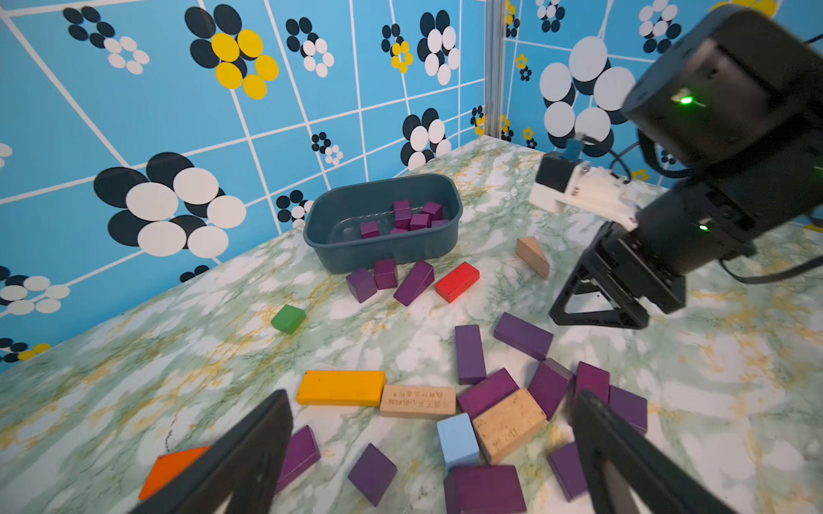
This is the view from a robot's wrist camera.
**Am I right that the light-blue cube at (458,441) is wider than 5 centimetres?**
No

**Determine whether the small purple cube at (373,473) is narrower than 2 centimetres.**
No

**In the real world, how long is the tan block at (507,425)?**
6.1 centimetres

